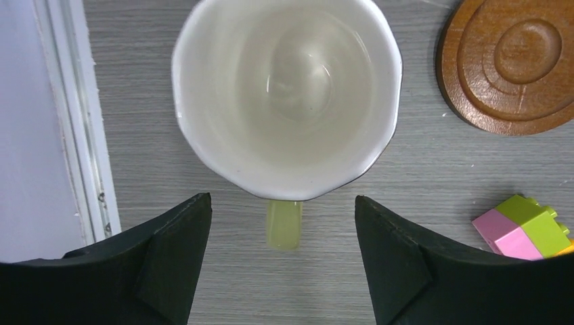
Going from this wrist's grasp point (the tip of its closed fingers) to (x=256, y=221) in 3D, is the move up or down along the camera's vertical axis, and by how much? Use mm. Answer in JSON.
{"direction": "down", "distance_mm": 31}

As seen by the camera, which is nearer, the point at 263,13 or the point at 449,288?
the point at 449,288

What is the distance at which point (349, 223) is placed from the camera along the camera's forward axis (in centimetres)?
24.3

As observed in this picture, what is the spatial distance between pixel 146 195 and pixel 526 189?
30.7 centimetres

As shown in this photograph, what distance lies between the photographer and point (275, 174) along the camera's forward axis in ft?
0.387

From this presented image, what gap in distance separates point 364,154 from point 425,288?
0.160ft

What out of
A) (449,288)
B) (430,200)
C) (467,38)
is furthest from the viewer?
(430,200)

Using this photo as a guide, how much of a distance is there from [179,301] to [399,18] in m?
0.213

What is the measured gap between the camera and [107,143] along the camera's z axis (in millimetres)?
247

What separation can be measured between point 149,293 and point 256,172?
55 mm

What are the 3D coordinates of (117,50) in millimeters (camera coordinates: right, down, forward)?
(-132, -89, 225)

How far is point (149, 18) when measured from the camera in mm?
217

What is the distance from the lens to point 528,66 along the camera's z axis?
0.194 m

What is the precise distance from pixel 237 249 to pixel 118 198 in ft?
0.378

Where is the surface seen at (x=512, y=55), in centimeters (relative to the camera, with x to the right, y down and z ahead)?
(15.1, -7.3, 19.3)

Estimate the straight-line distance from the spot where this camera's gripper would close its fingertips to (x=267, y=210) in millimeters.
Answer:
105

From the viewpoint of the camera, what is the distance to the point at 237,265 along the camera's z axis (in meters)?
0.264

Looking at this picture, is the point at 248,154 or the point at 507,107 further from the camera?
the point at 507,107

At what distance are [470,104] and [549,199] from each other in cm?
10.2

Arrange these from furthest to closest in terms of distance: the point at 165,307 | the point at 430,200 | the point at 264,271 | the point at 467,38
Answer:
the point at 264,271 > the point at 430,200 > the point at 467,38 > the point at 165,307

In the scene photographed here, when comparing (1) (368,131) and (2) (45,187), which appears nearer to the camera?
(1) (368,131)

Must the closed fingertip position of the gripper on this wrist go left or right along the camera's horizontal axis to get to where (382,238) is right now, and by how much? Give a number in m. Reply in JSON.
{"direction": "right", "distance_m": 0.037}

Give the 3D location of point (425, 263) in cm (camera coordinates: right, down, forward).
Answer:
(3.5, 2.5, 7.4)

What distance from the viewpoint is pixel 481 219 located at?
22.6 cm

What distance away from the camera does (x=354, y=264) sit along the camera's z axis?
0.825 feet

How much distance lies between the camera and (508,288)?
48 millimetres

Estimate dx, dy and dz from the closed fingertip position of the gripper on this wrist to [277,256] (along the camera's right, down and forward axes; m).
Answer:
(-0.006, 0.064, 0.108)
